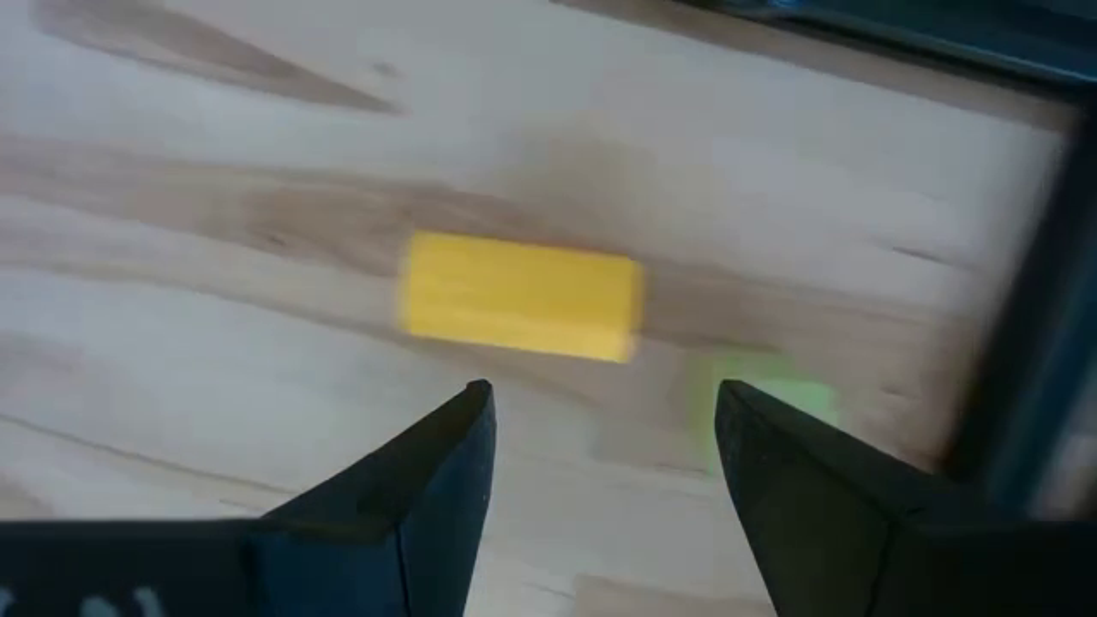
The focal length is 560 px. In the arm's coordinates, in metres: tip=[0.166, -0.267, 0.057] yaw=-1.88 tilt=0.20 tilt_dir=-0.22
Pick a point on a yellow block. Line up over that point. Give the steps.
Yellow block: pixel (521, 295)
Where the gripper would land: (596, 362)
Gap right in the image ≈ -0.019 m
Gap up in the image ≈ 0.018 m
Image right, in the arm's axes = (cos(yaw), sin(yaw)) = (cos(-1.88), sin(-1.88)) = (-0.304, -0.953)
Image up, in the arm's axes = (-sin(yaw), cos(yaw)) = (0.953, -0.304)
Move = gap right * image right + gap up * image up = -0.019 * (-0.304, -0.953) + 0.018 * (0.953, -0.304) = (0.023, 0.013) m
Goal = tip + move = (0.166, -0.267) + (0.023, 0.013) = (0.189, -0.254) m
Length of the move = sqrt(0.023^2 + 0.013^2) = 0.026 m
Lined up to begin with (within 0.02 m)? 0.026 >= 0.02, so no
